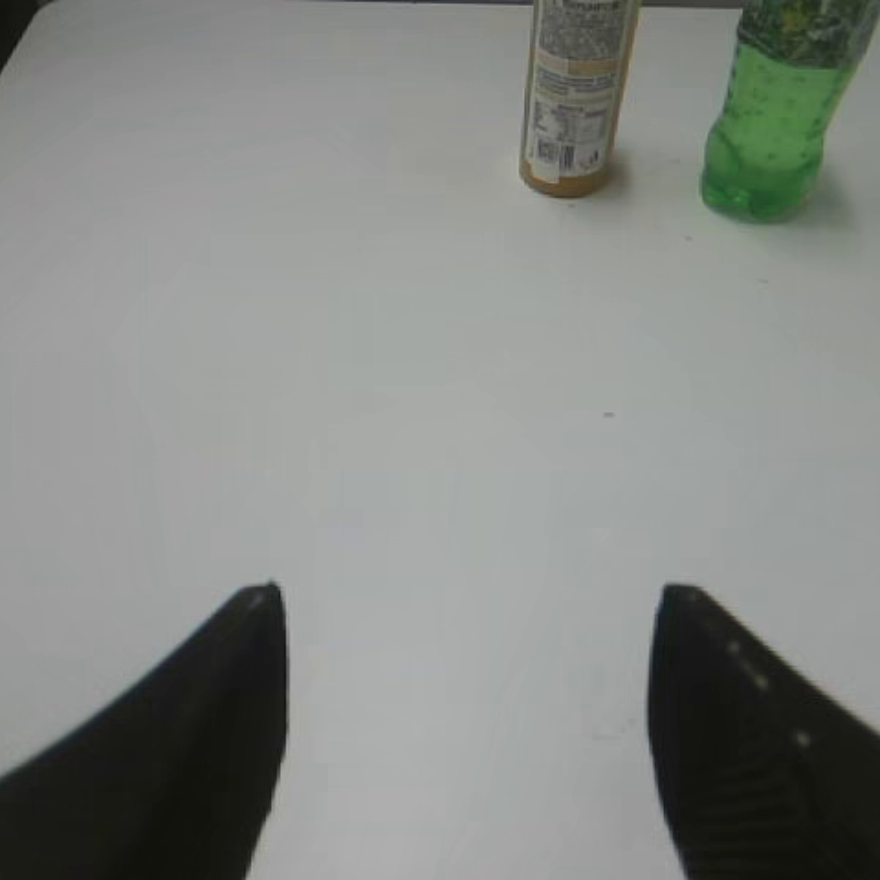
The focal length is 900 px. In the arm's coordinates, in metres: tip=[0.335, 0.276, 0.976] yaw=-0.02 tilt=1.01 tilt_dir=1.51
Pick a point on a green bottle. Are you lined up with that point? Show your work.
Green bottle: pixel (776, 110)
Going straight down, the gripper lands: below the image
Gap right in the image ~ 0.165 m
Gap up in the image ~ 0.347 m
Image right, in the arm's axes = (cos(yaw), sin(yaw)) = (cos(-0.02), sin(-0.02)) = (1.000, -0.020)
Image up, in the arm's axes = (-sin(yaw), cos(yaw)) = (0.020, 1.000)
Move = gap right * image right + gap up * image up = 0.165 * (1.000, -0.020) + 0.347 * (0.020, 1.000) = (0.172, 0.344) m
Target = tip + move = (0.335, 0.276) + (0.172, 0.344) = (0.507, 0.620) m
Distance to move = sqrt(0.172**2 + 0.344**2) = 0.385 m
Lined up (within 0.02 m)? 0.385 >= 0.02, so no
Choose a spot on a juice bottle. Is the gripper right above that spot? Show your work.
Juice bottle: pixel (574, 110)
Going straight down, the gripper lands: below the image
Gap right in the image ~ 0.069 m
Gap up in the image ~ 0.365 m
Image right, in the arm's axes = (cos(yaw), sin(yaw)) = (cos(-0.02), sin(-0.02)) = (1.000, -0.020)
Image up, in the arm's axes = (-sin(yaw), cos(yaw)) = (0.020, 1.000)
Move = gap right * image right + gap up * image up = 0.069 * (1.000, -0.020) + 0.365 * (0.020, 1.000) = (0.076, 0.364) m
Target = tip + move = (0.335, 0.276) + (0.076, 0.364) = (0.411, 0.640) m
Distance to move = sqrt(0.076**2 + 0.364**2) = 0.372 m
Lined up (within 0.02 m)? 0.372 >= 0.02, so no
